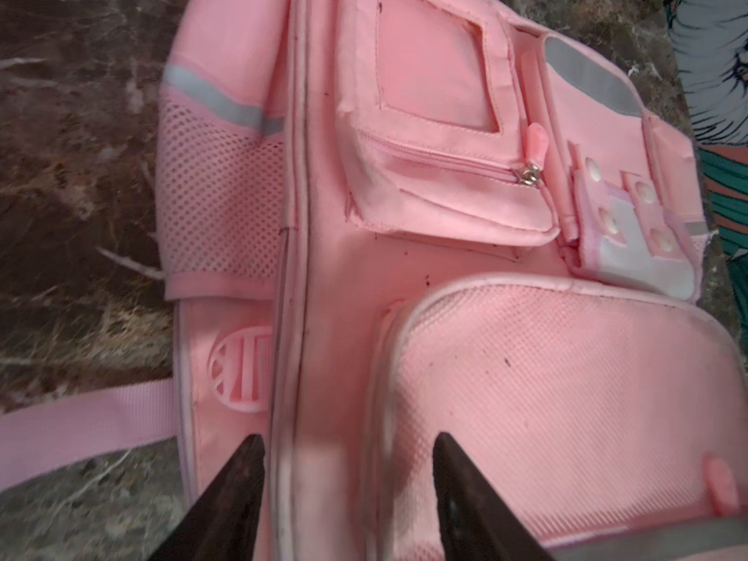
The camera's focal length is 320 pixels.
Viewed from the camera, which direction does the pink strap at [7, 449] move if it trades places with the pocket at [443, 164]: right or left?

Right.

From the wrist camera's view, if the gripper slides left, is it moving away from or toward the pink strap at [7, 449]?

Toward.

